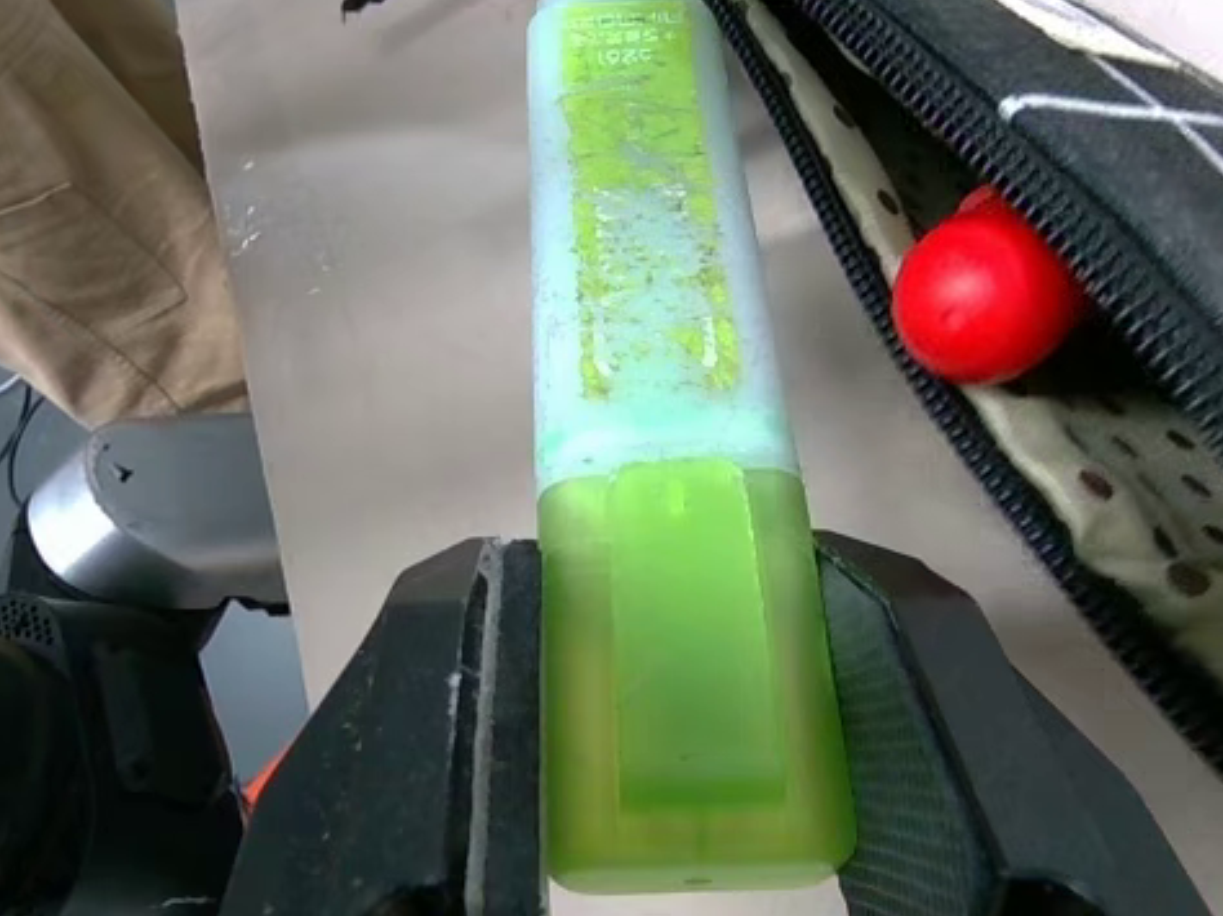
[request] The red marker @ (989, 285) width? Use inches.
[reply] 0.7 inches
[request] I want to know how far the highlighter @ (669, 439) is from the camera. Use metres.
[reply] 0.095 metres
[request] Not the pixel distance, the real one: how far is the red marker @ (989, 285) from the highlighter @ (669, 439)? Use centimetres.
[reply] 3.9 centimetres
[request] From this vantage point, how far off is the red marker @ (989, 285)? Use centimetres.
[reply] 10.4 centimetres
